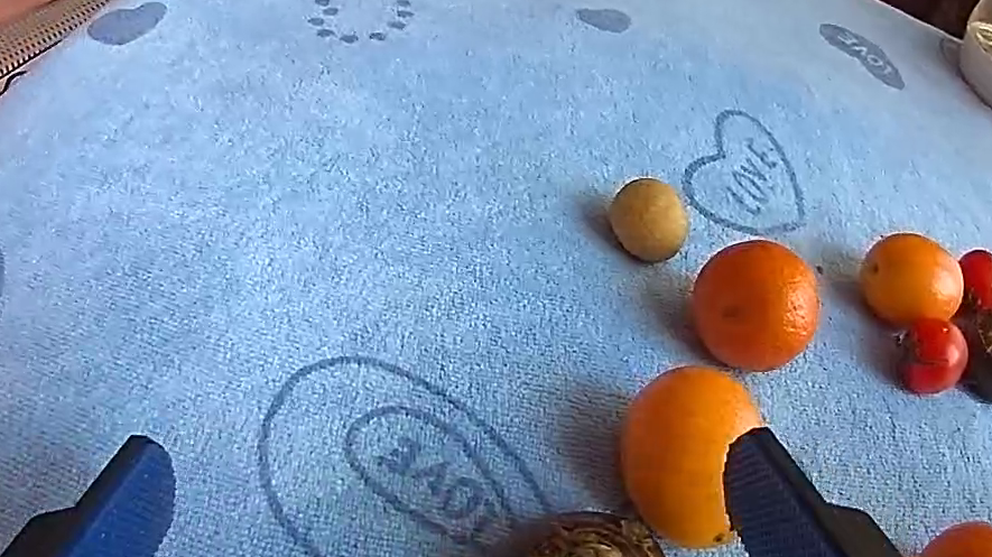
Would a depth camera at this viewpoint give the tan round fruit seen at (651,223) a greater depth reading than the oval orange seen at (682,425)? Answer: yes
Suppose two grippers wait at opposite side edges of the image. Which one, left or right, has the shorter reach to the oval orange seen at (682,425)? Answer: right
